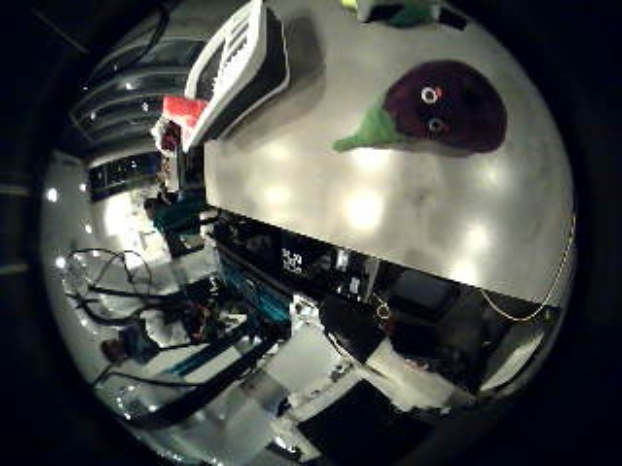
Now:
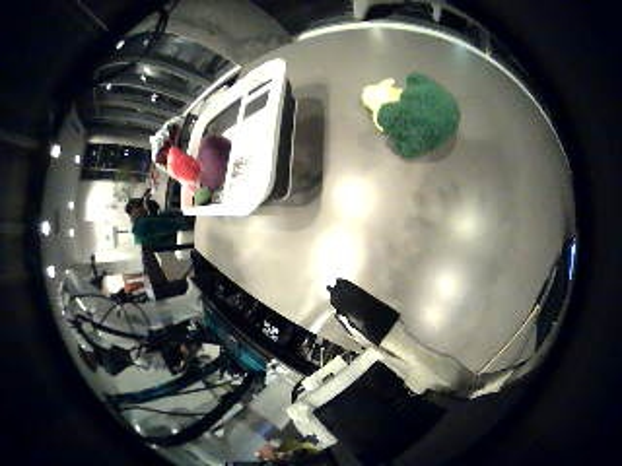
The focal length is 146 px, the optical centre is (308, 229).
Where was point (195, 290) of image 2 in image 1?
[210, 242]
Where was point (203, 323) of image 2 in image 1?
[222, 278]
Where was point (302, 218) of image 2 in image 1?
[308, 100]
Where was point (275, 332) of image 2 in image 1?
[297, 263]
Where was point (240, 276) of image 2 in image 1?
[250, 205]
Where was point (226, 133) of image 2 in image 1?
[220, 76]
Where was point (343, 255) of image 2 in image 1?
hidden
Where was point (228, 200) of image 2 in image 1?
[221, 88]
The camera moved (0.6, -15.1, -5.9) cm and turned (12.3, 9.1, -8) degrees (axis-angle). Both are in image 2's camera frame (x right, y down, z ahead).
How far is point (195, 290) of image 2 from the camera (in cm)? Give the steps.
In image 1: (210, 242)
Lens distortion: too large to triangulate
Depth ≈ 44.9 cm
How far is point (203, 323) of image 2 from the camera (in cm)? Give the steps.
In image 1: (222, 278)
Lens distortion: too large to triangulate
Depth ≈ 44.5 cm
